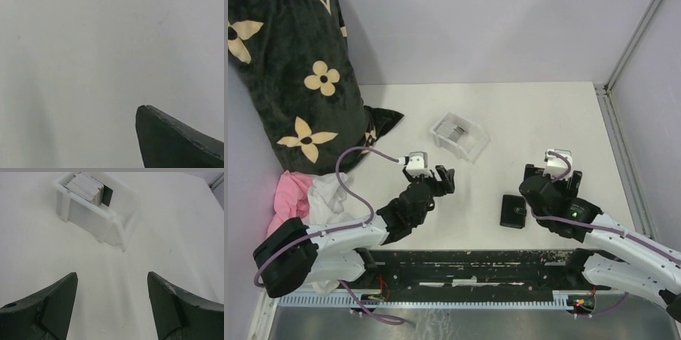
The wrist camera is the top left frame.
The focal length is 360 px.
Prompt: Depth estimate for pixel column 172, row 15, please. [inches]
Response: The camera is 14.4 inches from pixel column 172, row 15.

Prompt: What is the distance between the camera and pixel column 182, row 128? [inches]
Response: It's about 4.7 inches away.

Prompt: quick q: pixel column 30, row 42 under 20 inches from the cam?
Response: yes

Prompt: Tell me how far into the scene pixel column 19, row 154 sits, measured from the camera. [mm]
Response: Looks like 292 millimetres.

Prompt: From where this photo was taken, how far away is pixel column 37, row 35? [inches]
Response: The depth is 12.7 inches.

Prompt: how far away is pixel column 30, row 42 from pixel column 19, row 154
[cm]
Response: About 10.1 centimetres.

